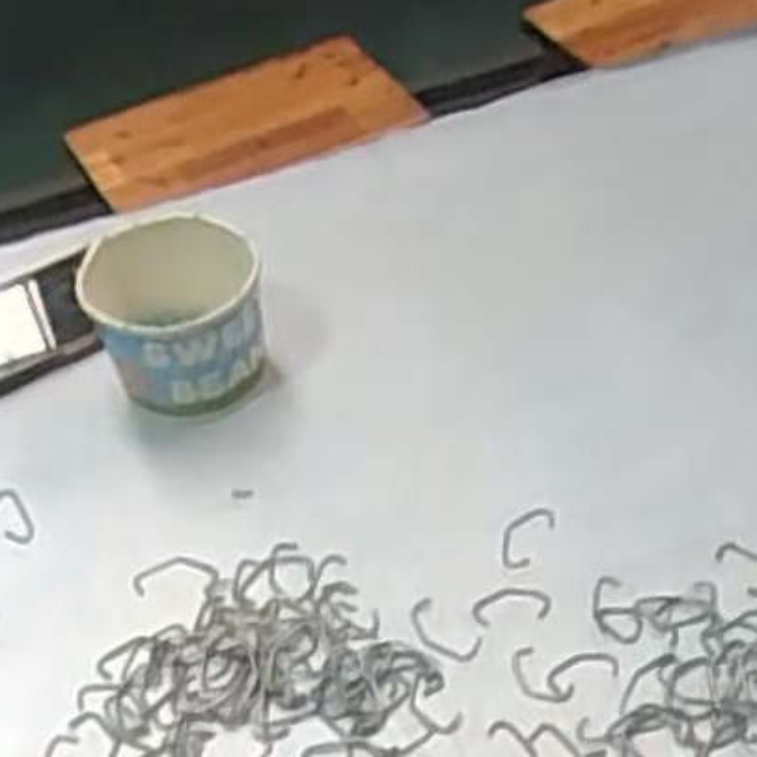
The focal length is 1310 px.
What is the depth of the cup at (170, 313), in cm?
70.8
